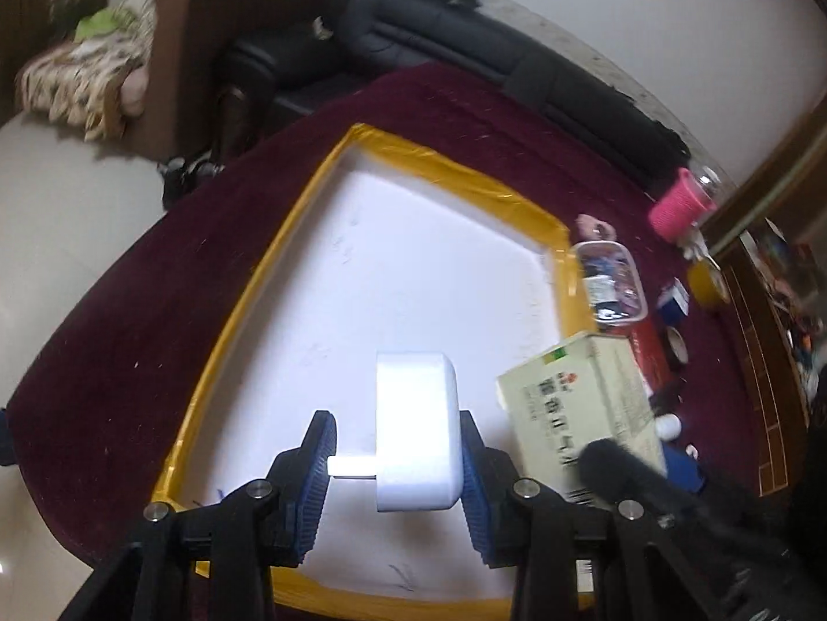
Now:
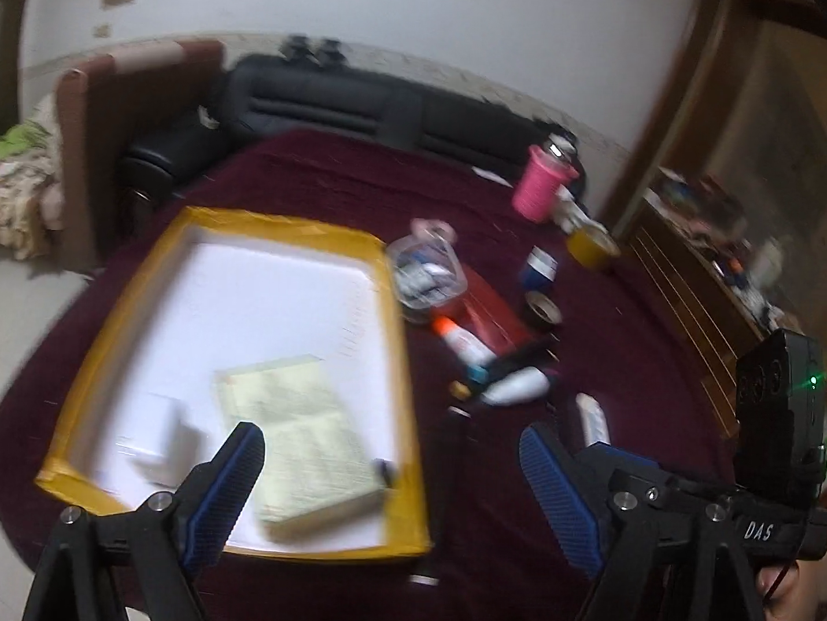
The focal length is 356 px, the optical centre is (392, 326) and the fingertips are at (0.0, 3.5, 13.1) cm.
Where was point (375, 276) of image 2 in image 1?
[550, 267]
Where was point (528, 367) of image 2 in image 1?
[671, 413]
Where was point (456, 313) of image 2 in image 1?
[624, 336]
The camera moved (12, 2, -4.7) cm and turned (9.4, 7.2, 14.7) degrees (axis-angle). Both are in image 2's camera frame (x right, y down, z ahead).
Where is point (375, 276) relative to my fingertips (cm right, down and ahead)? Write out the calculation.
Match in image 1: (550, 267)
Lens distortion: too large to triangulate
Depth ≈ 36.7 cm
Right of the camera = (x - centre x) * depth / focal length = (375 - 392) * 36.7 / 356 = -1.8 cm
Down from the camera = (y - centre y) * depth / focal length = (276 - 326) * 36.7 / 356 = -5.2 cm
From the fingertips = (right, down, depth) - fingertips = (-1.8, -5.2, 36.7) - (0.0, 3.5, 13.1) = (-1.8, -8.7, 23.6) cm
Is that point where the fingertips would close? no
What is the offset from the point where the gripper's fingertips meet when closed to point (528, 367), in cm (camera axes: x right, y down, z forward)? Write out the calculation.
Match in image 1: (671, 413)
Lens distortion: too large to triangulate
Depth ≈ 33.7 cm
Right of the camera ≈ 13.6 cm
Down from the camera ≈ 4.1 cm
From the fingertips = (right, down, depth) - fingertips = (13.6, 4.1, 33.7) - (0.0, 3.5, 13.1) = (13.6, 0.6, 20.6) cm
Is that point where the fingertips would close? no
